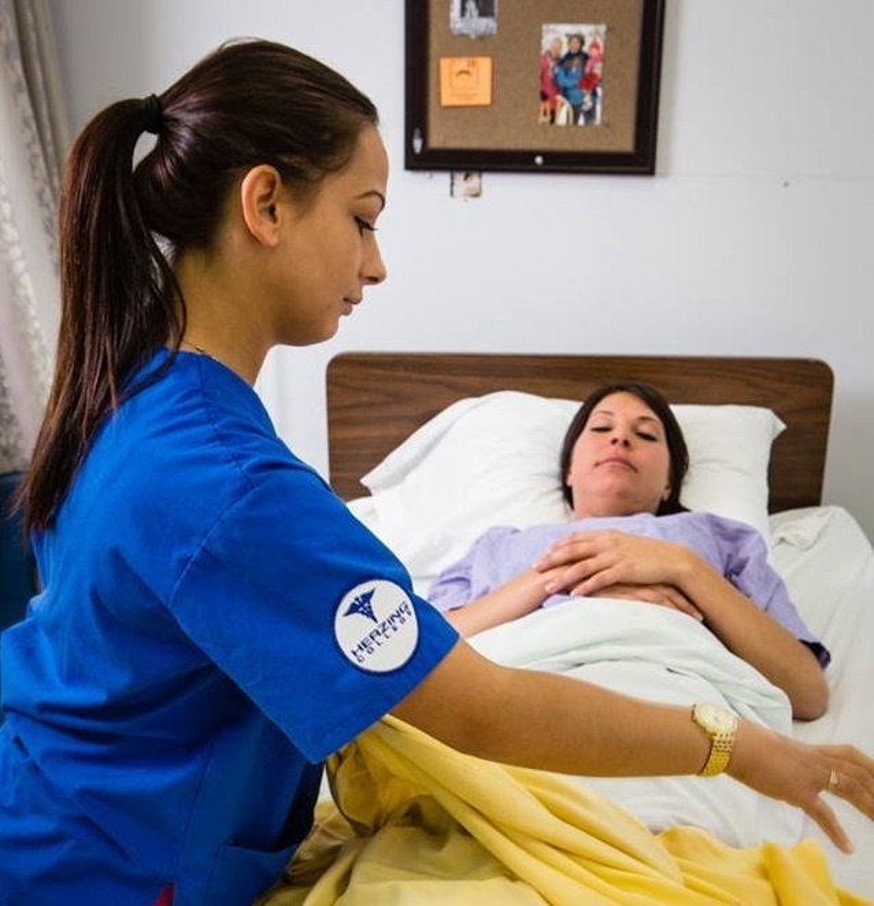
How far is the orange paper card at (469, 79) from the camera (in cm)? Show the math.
Edges: (439, 81), (492, 81)
Real span ≈ 12.7 cm
Span in the image = 492 − 439 = 53 px
Focal length ≈ 920 px
Distance from the camera = focal length × real span ÷ span in the image = 920 × 12.7 ÷ 53 = 220.5 cm
